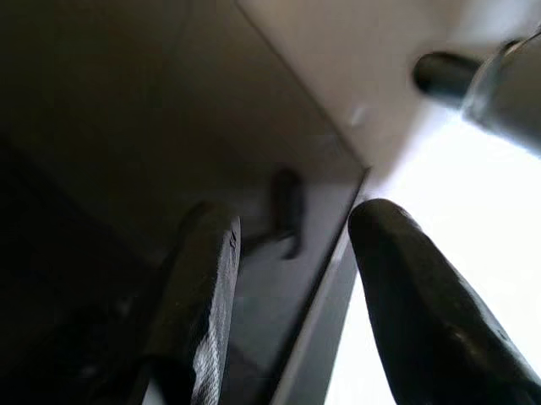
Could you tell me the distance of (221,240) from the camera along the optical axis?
0.073 metres

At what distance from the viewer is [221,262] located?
0.224ft

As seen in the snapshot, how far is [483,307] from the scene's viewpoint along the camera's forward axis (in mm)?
61

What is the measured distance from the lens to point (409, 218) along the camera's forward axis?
85 mm

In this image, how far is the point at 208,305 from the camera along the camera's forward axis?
0.197 feet

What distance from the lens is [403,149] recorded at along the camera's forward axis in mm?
677

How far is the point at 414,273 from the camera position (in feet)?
0.215
